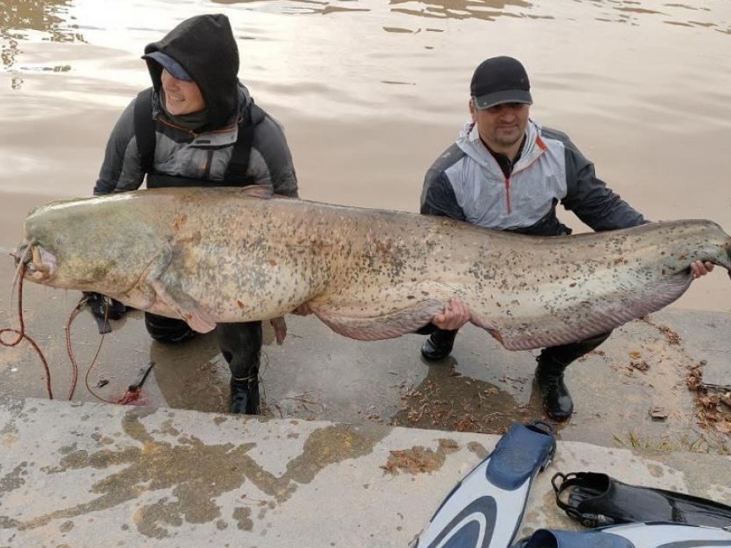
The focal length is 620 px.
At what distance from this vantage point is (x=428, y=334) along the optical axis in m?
3.89

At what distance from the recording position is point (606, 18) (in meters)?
12.1

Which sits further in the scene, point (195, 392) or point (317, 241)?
point (195, 392)

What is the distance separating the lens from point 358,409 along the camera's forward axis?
348 cm

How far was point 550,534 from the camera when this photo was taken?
2183 mm

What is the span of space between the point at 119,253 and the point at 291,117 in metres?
5.62

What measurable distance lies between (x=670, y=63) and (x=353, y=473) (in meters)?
10.1

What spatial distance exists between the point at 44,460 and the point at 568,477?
211 centimetres

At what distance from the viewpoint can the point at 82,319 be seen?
155 inches

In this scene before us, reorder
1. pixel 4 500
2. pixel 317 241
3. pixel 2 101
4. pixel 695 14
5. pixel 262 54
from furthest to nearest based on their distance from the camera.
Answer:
pixel 695 14, pixel 262 54, pixel 2 101, pixel 317 241, pixel 4 500

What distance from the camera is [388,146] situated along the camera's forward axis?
7622 millimetres

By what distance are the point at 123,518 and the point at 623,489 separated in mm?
1906

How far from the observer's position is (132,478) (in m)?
2.51

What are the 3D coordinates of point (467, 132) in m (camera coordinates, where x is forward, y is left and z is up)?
(3.35, -0.55, 0.77)

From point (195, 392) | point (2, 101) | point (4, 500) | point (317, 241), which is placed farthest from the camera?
point (2, 101)

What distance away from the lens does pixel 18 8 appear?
10.9 metres

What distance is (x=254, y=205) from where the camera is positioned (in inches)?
117

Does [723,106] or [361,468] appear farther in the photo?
[723,106]

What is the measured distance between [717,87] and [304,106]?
6.38 metres

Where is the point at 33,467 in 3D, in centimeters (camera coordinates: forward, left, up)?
(254, 132, -77)

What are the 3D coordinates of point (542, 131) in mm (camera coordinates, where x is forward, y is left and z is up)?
(3358, -966, 776)

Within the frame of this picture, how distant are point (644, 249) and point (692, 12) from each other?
1224 centimetres

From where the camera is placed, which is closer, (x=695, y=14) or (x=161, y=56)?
(x=161, y=56)
